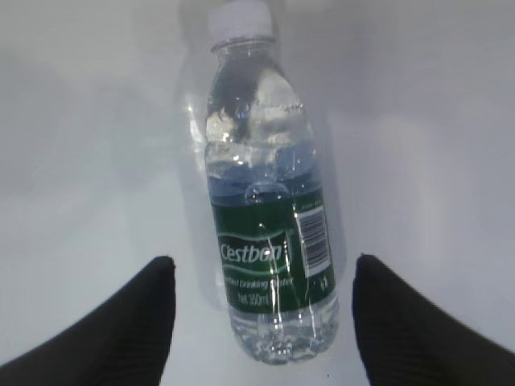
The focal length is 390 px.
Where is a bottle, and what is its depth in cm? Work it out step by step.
Position in the image: (261, 169)
Opposite edges: (208, 189), (319, 173)
Size in pixels = √((319 - 208)² + (189 - 173)²) = 112 px
Real size ≈ 5.6 cm
Distance = focal length × real size / size in pixels = 390 × 5.6 / 112 = 19.5 cm
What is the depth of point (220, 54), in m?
0.198
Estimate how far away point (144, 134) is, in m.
0.231
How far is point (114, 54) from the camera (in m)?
0.226
